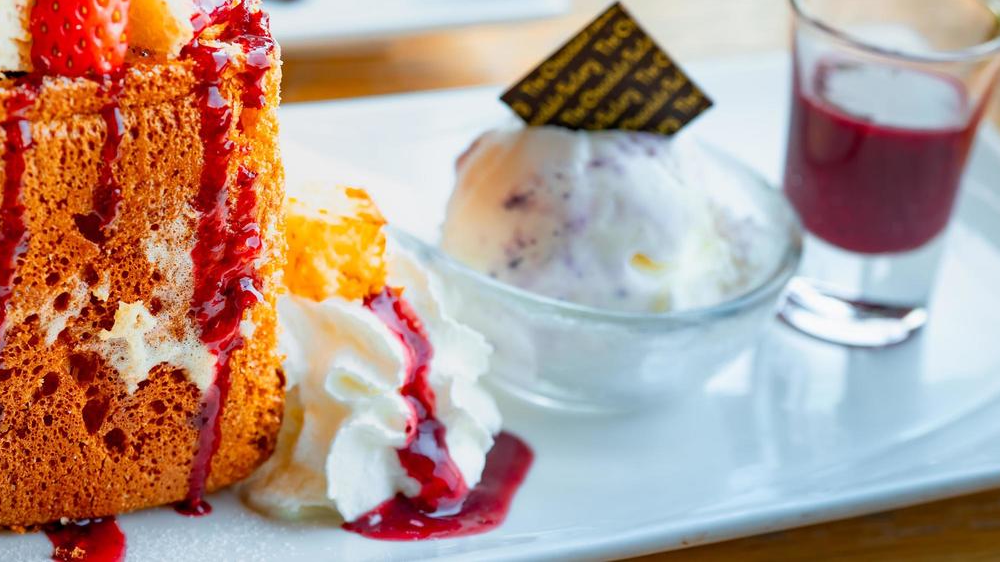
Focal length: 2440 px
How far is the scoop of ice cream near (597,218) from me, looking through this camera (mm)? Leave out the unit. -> 548
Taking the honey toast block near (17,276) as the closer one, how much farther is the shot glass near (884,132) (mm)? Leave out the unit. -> 106
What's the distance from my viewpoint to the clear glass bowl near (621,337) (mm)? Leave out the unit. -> 530
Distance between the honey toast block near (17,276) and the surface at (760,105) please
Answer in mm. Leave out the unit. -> 273
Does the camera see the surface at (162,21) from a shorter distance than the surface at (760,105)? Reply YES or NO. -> YES
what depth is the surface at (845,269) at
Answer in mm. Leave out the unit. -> 602
